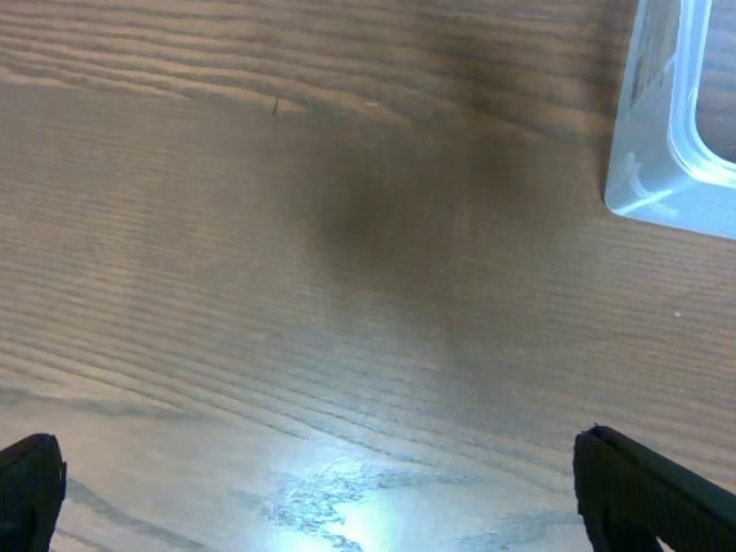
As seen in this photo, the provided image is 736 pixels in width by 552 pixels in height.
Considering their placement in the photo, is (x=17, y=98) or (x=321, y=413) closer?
(x=321, y=413)

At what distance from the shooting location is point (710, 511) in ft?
0.214

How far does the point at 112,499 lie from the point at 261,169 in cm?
20.5

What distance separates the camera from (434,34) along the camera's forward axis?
0.949 feet

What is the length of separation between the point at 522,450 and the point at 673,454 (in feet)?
0.237

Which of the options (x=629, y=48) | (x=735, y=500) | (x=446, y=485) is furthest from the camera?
(x=629, y=48)

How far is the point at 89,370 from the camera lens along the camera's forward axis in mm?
279

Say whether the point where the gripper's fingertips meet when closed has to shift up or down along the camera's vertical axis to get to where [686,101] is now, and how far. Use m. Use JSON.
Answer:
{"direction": "up", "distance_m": 0.090}

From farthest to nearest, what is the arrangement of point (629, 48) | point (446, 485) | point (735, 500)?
point (629, 48) > point (446, 485) > point (735, 500)

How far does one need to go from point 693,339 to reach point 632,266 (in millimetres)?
46

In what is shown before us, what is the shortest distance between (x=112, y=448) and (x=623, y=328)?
0.933ft

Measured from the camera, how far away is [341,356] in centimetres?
27.0

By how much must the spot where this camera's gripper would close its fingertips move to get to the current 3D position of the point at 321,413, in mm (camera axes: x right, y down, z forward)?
(-18, 40, 172)

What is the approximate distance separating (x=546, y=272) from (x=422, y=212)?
0.072 metres

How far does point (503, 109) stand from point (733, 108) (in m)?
0.116

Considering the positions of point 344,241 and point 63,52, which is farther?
point 63,52

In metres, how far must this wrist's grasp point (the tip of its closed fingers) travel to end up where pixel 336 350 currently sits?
0.176

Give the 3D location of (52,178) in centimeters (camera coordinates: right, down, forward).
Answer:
(-19.7, -6.1, 29.5)

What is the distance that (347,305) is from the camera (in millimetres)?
274

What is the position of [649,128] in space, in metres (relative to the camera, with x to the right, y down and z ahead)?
(0.105, -0.055, 0.194)

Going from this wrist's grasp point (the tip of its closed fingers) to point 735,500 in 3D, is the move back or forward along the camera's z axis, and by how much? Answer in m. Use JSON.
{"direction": "back", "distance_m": 0.027}

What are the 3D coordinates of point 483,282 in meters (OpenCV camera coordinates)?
(0.061, 0.004, 0.270)

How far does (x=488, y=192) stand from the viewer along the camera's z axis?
276 millimetres

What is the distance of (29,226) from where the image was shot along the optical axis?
0.292 meters

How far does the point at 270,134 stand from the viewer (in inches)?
11.37

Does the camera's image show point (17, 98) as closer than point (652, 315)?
No

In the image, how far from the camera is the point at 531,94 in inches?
11.06
